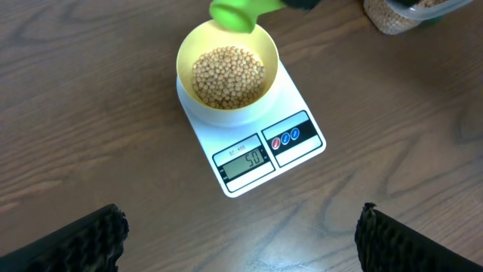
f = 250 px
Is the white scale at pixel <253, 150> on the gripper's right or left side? The white scale at pixel <253, 150>? right.
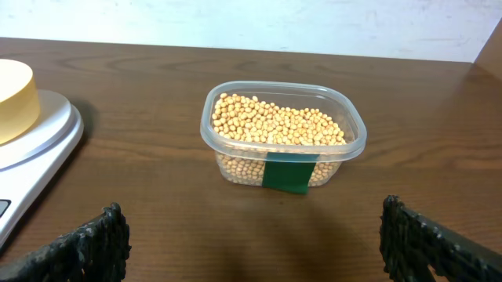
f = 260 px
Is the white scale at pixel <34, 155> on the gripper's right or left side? The white scale at pixel <34, 155>? left.
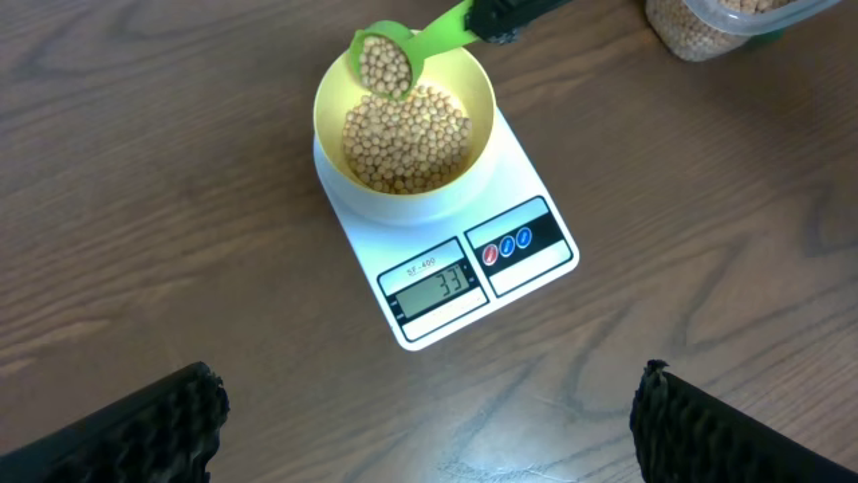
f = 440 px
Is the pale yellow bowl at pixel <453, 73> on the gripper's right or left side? The pale yellow bowl at pixel <453, 73>? right.
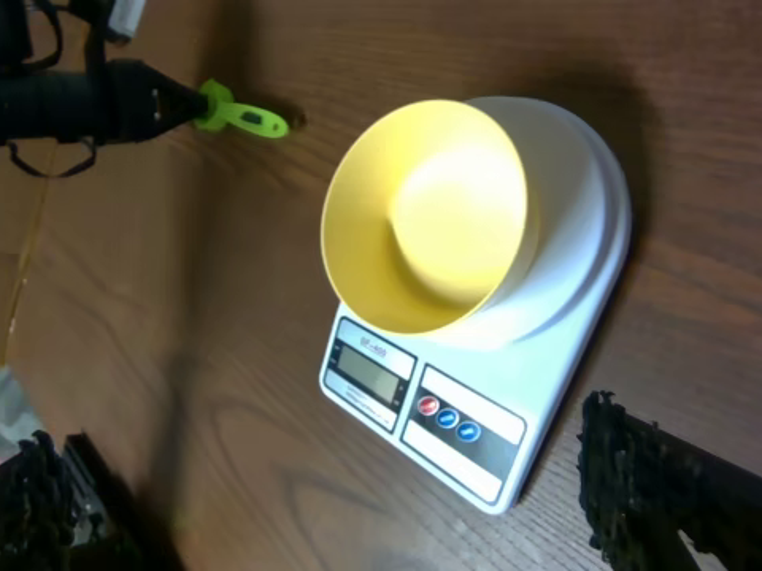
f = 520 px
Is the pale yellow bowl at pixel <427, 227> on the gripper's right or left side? The pale yellow bowl at pixel <427, 227>? right.
